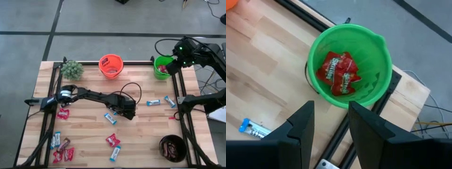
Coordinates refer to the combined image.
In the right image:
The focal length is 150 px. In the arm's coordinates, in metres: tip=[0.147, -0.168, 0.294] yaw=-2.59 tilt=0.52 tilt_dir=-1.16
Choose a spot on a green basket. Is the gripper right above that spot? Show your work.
Green basket: at (377, 51)
Where the gripper would land: (315, 107)
Offset right in the image ≈ 0.125 m
Offset up in the image ≈ 0.118 m
Image right, in the arm's axes = (cos(yaw), sin(yaw)) = (cos(-2.59), sin(-2.59)) = (-0.852, -0.524)
Image up, in the arm's axes = (-sin(yaw), cos(yaw)) = (0.524, -0.852)
Move = offset right × image right + offset up × image up = 0.125 × (-0.852, -0.524) + 0.118 × (0.524, -0.852) = (-0.045, -0.166) m
Target = tip + move = (0.147, -0.168) + (-0.045, -0.166) = (0.102, -0.334) m
Distance to move = √((-0.045)² + (-0.166)²) = 0.172 m
Lined up (within 0.02 m)? 0.172 ≥ 0.02, so no
